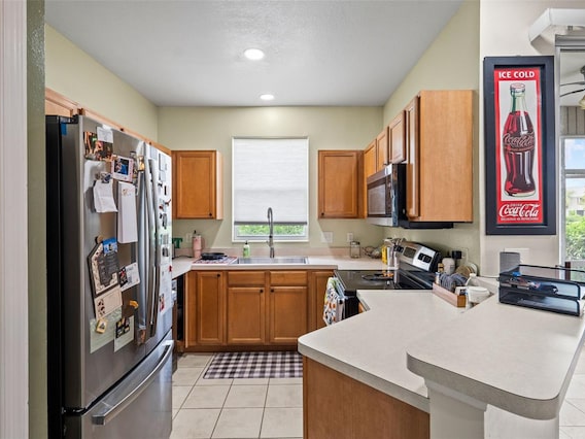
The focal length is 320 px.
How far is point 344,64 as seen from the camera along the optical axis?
2.75 meters

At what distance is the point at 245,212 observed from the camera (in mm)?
3857

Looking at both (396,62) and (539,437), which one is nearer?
(539,437)

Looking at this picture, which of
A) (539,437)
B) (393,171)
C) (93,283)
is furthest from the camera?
(393,171)

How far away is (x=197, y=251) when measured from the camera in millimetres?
3753

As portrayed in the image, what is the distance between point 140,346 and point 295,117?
118 inches

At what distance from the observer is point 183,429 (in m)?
2.08

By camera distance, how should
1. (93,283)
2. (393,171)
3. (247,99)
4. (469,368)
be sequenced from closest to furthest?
(469,368), (93,283), (393,171), (247,99)

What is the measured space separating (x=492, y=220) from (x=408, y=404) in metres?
1.27

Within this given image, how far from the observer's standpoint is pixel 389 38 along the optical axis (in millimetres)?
2344

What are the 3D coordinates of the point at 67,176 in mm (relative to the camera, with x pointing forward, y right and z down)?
(1238, -852, -162)

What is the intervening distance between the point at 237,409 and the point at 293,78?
283cm

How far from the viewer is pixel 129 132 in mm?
2968

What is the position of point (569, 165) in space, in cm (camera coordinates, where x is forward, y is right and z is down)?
(301, 269, -53)

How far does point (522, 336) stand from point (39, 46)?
1568mm

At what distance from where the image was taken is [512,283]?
1.20 m

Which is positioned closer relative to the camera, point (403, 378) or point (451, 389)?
point (451, 389)

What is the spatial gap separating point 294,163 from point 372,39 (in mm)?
1716

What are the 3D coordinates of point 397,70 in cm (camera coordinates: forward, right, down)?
(285, 95, -135)

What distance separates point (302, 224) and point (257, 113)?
1421mm

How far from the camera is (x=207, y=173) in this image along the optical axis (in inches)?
140

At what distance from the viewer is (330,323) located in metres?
2.27

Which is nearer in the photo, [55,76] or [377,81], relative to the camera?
[55,76]
